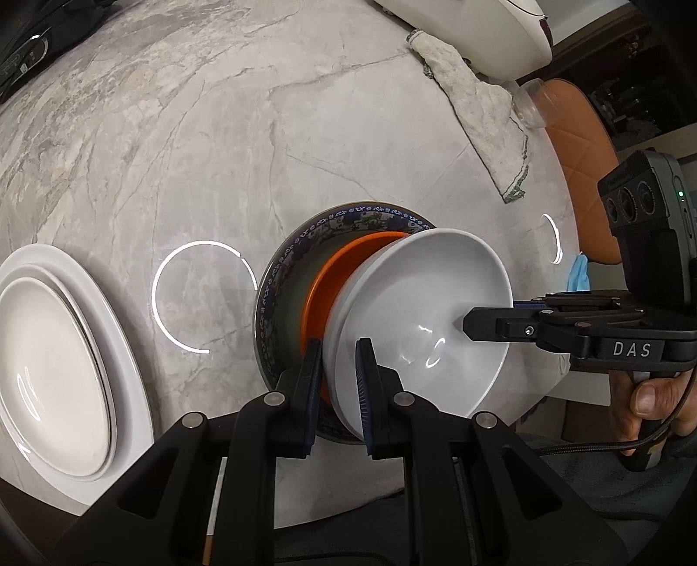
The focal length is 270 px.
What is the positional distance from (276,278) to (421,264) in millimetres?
76

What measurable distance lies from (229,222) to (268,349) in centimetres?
10.0

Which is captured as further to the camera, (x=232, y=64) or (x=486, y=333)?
(x=232, y=64)

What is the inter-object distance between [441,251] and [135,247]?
20.1 centimetres

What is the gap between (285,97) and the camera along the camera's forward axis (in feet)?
0.659

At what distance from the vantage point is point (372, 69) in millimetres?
239

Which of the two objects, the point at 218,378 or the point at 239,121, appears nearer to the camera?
the point at 218,378

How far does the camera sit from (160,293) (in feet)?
0.515

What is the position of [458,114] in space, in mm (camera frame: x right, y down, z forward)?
(145, -203, 263)

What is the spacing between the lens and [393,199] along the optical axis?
22.4 cm

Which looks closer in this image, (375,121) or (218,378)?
(218,378)

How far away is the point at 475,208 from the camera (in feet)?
0.851

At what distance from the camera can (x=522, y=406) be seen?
26.7 centimetres

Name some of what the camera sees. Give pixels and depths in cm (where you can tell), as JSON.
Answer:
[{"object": "orange bowl", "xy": [335, 270], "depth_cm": 13.4}, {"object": "clear glass", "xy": [529, 104]}, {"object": "marble table", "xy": [196, 152], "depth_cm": 17.2}, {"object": "white bowl", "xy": [417, 314], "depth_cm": 14.8}, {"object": "white appliance", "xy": [471, 31]}, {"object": "crumpled grey cloth", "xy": [474, 109], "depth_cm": 25.6}]

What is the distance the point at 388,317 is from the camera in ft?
0.470

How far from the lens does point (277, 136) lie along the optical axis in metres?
0.195

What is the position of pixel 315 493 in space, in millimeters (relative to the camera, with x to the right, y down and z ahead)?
(-22, 183, 175)

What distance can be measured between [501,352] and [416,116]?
24.8 cm
